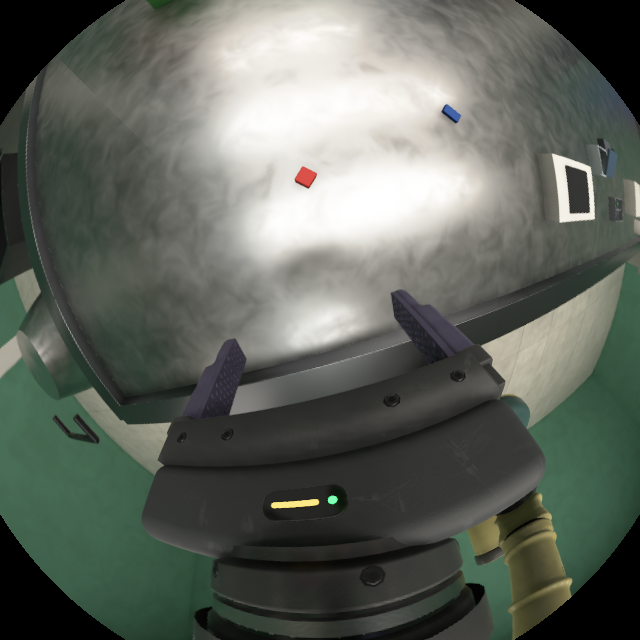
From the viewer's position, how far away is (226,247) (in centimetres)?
32.3

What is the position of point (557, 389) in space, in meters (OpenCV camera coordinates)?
(4.277, 1.252, 2.286)

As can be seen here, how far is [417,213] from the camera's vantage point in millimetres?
315

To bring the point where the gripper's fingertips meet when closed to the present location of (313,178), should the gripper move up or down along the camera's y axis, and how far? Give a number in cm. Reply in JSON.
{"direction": "up", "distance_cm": 19.9}

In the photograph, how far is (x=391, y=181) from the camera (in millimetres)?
291

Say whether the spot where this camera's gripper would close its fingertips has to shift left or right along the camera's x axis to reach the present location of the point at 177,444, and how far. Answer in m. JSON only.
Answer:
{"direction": "left", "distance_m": 0.045}

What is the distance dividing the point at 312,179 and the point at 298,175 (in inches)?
0.79

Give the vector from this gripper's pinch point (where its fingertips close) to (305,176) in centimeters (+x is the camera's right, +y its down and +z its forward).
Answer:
(-1.6, -20.1, 11.2)

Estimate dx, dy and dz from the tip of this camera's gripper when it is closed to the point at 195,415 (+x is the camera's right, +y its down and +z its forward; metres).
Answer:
(-0.055, 0.040, -0.063)

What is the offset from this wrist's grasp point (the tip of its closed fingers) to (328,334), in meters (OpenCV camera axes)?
(0.019, 0.021, 0.252)

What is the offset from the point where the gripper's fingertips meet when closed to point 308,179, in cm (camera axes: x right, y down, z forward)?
(-1.2, -19.7, 11.4)

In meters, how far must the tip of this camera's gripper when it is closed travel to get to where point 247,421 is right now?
0.095

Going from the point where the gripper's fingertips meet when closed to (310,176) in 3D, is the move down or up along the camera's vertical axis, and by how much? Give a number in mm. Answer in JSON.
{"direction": "up", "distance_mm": 201}

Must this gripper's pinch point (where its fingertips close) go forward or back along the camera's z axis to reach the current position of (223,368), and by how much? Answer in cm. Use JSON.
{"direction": "back", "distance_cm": 2.9}

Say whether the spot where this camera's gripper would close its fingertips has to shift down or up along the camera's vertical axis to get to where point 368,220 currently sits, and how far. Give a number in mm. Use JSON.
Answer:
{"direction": "up", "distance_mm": 159}

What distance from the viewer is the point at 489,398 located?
4.6 cm

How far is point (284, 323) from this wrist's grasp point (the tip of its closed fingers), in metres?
0.244

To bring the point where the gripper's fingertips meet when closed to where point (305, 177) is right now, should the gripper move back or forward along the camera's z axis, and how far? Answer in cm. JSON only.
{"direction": "forward", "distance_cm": 11.3}

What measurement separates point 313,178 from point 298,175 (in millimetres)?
21

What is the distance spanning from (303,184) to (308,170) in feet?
0.071
